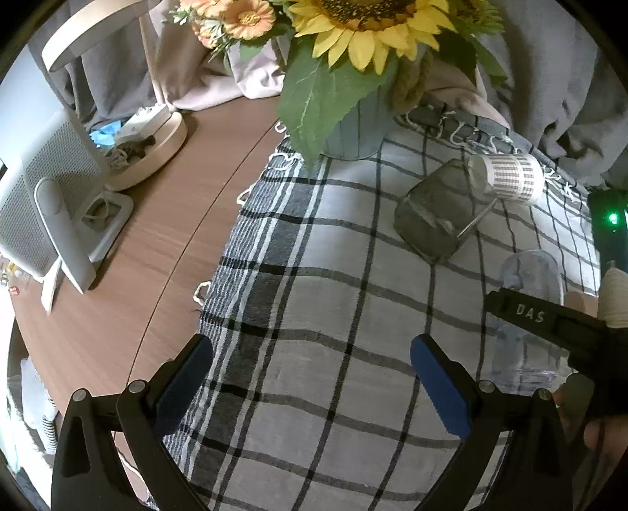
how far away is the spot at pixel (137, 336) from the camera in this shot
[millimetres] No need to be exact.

approximately 188 mm

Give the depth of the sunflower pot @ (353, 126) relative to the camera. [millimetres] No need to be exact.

approximately 215 mm

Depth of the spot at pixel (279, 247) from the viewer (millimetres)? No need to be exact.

approximately 216 mm

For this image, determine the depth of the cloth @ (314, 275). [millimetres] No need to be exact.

approximately 203 mm

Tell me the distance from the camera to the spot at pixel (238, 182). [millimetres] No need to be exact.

approximately 264 mm

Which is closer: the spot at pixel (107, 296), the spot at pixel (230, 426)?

the spot at pixel (230, 426)

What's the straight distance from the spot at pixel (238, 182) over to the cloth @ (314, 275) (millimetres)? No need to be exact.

approximately 152 mm

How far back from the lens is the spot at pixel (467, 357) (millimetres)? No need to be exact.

approximately 166 mm

